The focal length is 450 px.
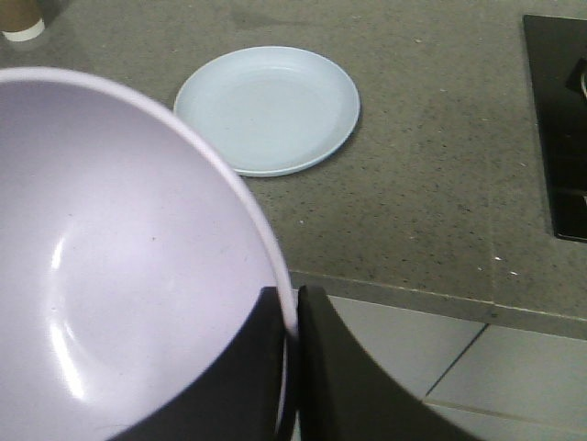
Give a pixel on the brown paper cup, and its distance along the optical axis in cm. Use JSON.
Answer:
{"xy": [19, 18], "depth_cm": 66.1}

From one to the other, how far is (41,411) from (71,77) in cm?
10.9

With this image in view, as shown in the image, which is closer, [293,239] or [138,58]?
[293,239]

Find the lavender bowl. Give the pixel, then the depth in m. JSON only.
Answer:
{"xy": [118, 277], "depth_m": 0.163}

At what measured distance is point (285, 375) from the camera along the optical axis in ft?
0.338

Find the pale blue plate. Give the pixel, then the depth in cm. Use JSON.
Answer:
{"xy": [267, 109], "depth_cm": 57.1}

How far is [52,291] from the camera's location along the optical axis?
165mm

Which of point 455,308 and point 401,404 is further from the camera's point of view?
point 455,308

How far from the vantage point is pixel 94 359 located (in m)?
0.164

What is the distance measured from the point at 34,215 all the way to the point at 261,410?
12.5 centimetres

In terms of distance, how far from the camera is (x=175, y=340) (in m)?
0.158

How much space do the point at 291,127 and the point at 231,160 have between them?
87mm

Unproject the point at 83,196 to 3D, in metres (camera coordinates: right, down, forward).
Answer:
(-0.071, -0.003, 0.155)

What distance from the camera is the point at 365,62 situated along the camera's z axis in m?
0.637

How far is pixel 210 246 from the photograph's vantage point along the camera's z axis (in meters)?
0.148

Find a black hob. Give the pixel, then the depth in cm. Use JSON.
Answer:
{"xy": [559, 120], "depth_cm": 55.1}

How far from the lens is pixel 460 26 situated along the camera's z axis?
26.84 inches

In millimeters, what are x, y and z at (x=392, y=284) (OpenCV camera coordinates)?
(93, 75, 431)

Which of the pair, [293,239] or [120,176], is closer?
[120,176]

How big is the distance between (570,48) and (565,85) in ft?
0.277

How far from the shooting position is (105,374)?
0.162 meters
